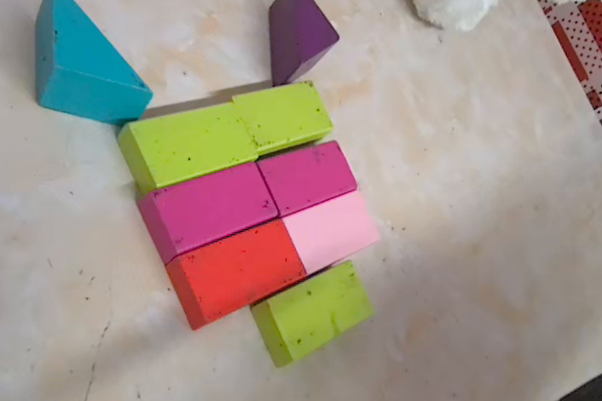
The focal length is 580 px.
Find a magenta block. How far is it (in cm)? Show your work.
Position in the image: (205, 209)
Edge pixels: (195, 179), (220, 239)
Size in the image = √((220 − 195)² + (239 − 179)²) = 65 px
Physical size ≈ 2.8 cm
Distance from the camera = focal length × physical size / size in the image = 580 × 2.8 / 65 = 25.0 cm
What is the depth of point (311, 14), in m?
0.320
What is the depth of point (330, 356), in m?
0.291
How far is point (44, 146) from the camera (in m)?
0.239
